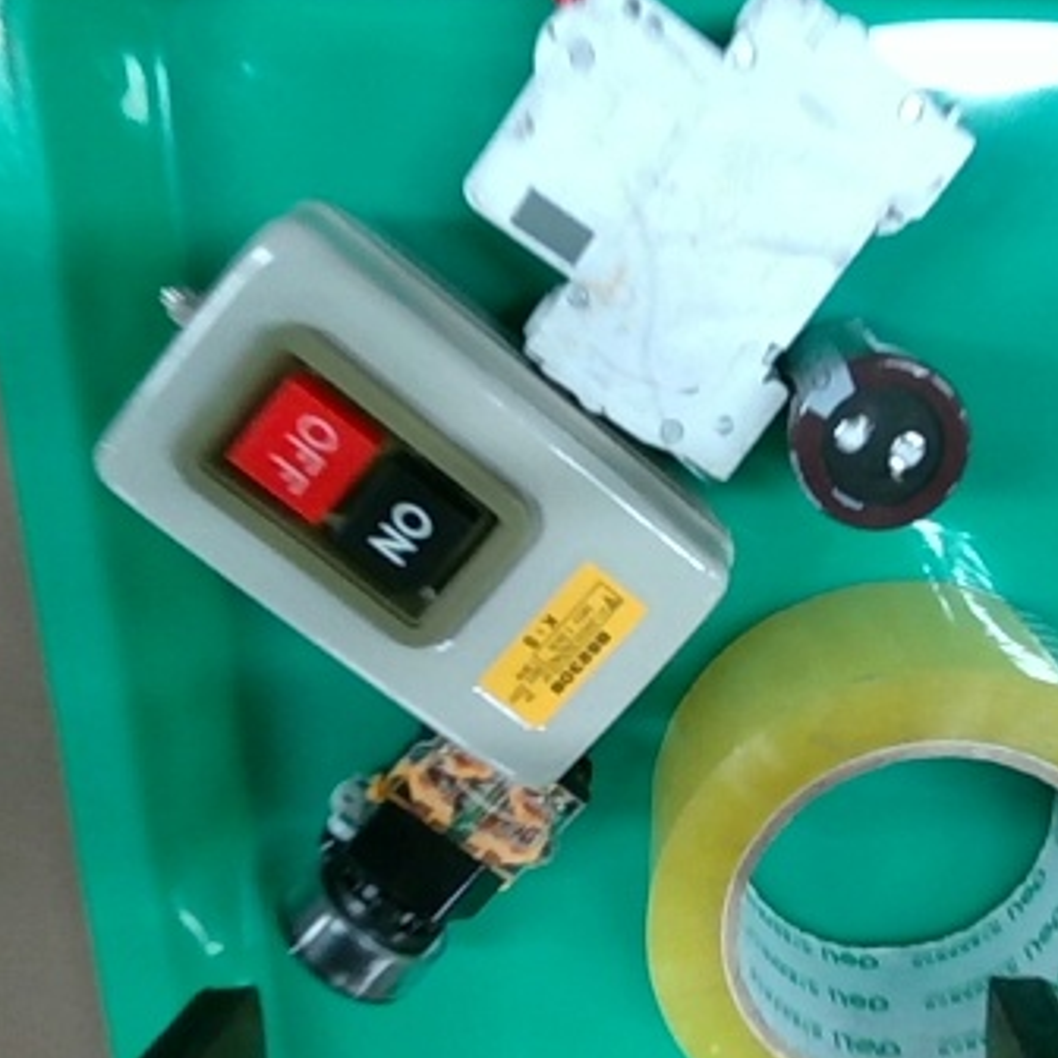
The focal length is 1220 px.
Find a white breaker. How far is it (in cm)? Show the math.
Pixel: (706, 215)
Edges: (546, 370), (824, 0)
Span in pixels = √((824 − 546)² + (370 − 0)²) = 463 px
Actual span ≈ 7.6 cm
Distance from the camera = focal length × actual span ÷ span in pixels = 1220 × 7.6 ÷ 463 = 20.0 cm
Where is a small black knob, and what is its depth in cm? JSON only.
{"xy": [392, 880], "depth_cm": 24.7}
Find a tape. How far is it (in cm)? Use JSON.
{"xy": [933, 867], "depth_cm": 28.7}
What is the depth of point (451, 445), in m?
0.198
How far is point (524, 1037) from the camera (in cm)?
29.5
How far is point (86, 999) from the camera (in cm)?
28.8
